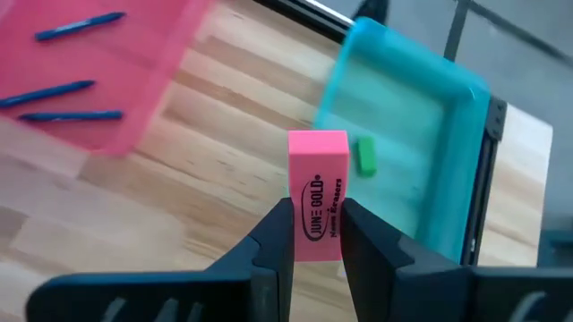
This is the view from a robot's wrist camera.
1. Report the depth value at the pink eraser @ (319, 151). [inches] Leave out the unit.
3.7
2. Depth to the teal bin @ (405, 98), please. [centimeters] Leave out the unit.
39.6
